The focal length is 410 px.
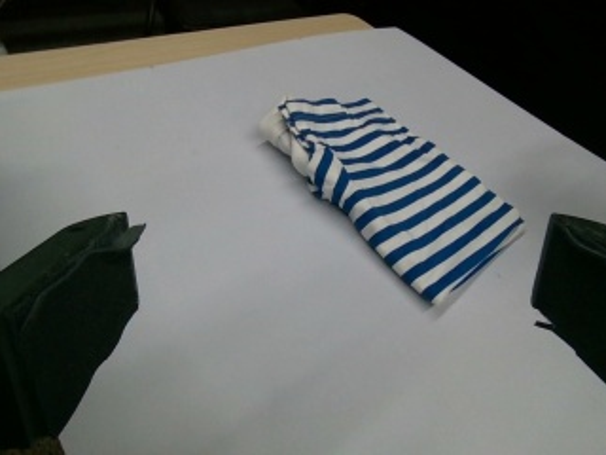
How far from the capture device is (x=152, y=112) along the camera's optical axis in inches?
15.16

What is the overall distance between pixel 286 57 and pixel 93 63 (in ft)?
0.707

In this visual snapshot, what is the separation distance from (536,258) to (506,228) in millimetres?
39

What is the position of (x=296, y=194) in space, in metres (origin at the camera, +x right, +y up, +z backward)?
(-0.005, 0.028, -0.350)

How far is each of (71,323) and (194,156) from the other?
0.304m

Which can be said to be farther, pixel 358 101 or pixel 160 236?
pixel 358 101

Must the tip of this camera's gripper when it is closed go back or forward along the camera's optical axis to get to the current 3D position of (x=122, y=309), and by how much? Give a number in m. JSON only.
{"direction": "back", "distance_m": 0.029}

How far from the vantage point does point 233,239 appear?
0.306 meters

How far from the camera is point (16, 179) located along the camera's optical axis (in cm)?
30.4

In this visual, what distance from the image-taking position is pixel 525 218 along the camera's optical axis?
389mm

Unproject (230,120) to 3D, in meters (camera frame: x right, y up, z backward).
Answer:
(-0.070, 0.104, -0.399)

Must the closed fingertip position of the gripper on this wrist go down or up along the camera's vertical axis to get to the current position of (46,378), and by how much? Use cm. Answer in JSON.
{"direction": "down", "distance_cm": 2.1}

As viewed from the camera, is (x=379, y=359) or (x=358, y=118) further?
(x=358, y=118)

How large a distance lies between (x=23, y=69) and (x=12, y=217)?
21.9 centimetres

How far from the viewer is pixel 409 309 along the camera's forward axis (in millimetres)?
295

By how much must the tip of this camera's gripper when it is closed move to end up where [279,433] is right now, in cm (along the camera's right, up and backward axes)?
(-2.4, -11.1, -11.4)

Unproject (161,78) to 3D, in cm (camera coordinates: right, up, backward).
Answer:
(-14.4, 15.2, -42.2)

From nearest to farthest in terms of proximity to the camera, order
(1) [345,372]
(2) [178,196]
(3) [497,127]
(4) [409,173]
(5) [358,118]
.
(1) [345,372] < (2) [178,196] < (4) [409,173] < (5) [358,118] < (3) [497,127]

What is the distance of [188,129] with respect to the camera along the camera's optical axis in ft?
1.243

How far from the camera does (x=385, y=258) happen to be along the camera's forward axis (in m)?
0.310

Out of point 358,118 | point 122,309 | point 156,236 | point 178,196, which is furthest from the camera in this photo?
point 358,118

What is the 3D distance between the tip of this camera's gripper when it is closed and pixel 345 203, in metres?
0.217

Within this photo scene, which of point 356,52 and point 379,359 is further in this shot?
point 356,52

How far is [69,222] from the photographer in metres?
0.288

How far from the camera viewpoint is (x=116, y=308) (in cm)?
8.0

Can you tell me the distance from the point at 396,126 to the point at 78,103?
302 millimetres

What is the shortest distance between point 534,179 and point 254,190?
0.304 metres
